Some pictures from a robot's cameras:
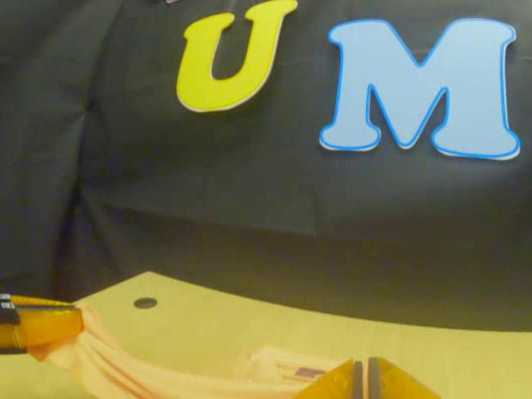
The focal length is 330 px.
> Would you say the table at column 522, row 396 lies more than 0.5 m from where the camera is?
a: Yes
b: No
b
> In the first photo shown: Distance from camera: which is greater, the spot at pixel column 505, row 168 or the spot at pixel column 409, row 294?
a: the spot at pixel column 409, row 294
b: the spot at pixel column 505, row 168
a
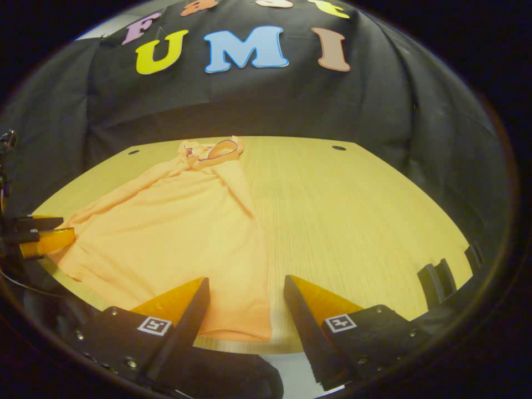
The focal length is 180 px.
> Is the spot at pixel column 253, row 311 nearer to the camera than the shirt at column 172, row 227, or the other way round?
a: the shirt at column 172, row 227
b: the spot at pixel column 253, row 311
b
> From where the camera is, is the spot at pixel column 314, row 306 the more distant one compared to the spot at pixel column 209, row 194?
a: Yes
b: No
b
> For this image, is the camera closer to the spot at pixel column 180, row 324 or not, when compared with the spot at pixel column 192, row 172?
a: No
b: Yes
b
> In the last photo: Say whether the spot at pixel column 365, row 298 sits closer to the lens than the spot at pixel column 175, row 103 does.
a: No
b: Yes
b
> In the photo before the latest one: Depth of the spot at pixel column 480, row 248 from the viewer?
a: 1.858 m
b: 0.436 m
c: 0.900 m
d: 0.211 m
b
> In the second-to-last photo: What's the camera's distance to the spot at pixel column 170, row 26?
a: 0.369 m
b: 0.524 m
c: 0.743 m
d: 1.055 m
c
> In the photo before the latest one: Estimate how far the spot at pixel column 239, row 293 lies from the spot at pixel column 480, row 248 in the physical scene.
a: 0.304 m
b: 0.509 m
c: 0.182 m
b
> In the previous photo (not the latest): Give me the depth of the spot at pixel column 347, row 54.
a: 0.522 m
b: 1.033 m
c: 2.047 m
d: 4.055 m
a
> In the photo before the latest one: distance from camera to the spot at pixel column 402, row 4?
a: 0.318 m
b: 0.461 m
b
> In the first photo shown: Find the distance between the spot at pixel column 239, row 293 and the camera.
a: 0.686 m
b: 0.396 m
a
